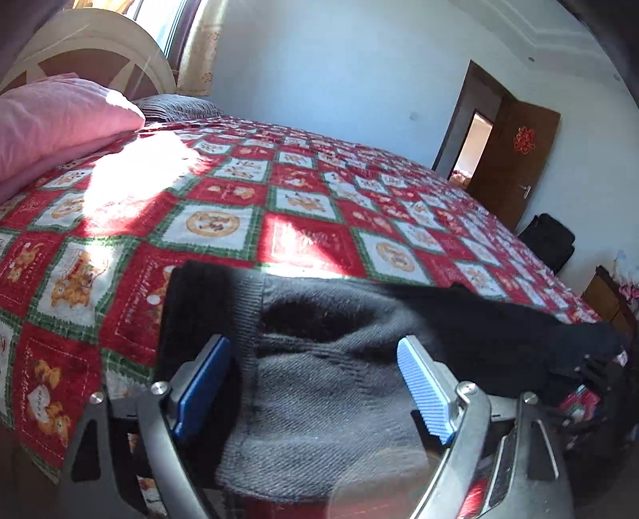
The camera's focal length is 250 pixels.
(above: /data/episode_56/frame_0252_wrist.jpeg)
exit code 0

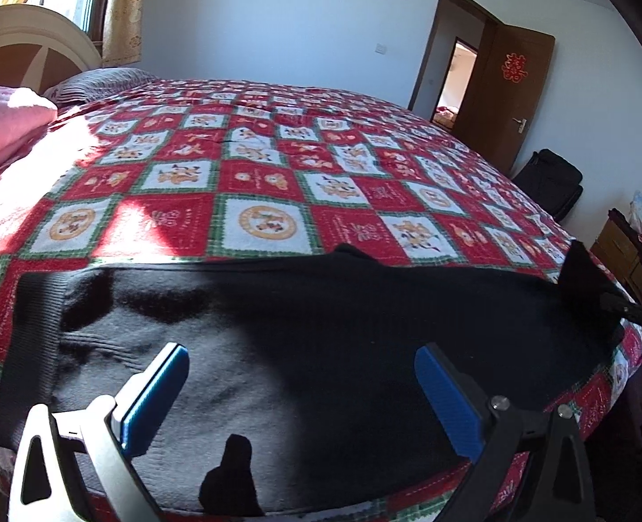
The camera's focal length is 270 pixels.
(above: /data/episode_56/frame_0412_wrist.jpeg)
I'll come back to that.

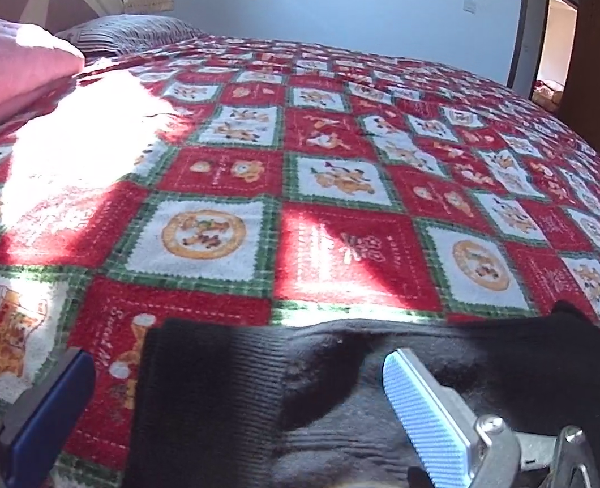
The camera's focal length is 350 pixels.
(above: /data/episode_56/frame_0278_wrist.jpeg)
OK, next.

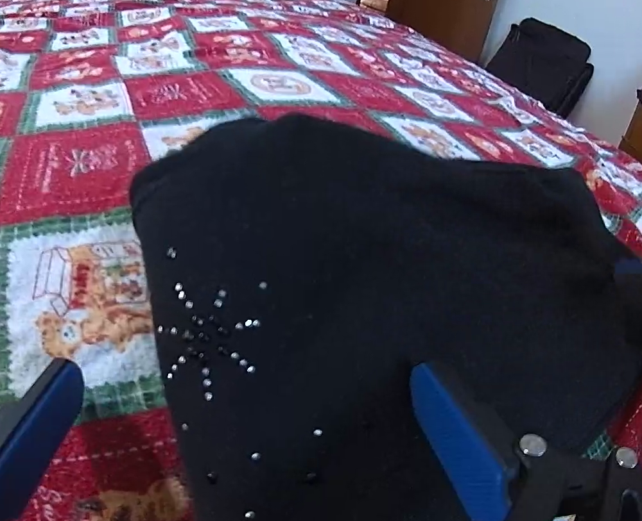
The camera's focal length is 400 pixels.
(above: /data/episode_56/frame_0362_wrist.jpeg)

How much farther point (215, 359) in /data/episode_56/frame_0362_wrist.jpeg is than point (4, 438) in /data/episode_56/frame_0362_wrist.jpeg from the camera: 4 centimetres.
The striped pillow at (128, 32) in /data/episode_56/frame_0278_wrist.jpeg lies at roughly 84 centimetres from the camera.
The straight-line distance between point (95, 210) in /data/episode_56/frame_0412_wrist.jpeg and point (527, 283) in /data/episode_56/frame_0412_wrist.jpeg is 48 centimetres.
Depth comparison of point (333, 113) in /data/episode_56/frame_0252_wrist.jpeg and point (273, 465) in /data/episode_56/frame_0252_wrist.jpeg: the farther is point (333, 113) in /data/episode_56/frame_0252_wrist.jpeg.
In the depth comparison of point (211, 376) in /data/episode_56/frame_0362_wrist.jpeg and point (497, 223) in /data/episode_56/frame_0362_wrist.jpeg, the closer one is point (211, 376) in /data/episode_56/frame_0362_wrist.jpeg.
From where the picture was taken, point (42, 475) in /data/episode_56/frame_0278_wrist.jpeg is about 5 centimetres away.
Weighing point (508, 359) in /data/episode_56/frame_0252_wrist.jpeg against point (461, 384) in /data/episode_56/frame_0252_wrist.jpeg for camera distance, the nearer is point (461, 384) in /data/episode_56/frame_0252_wrist.jpeg.
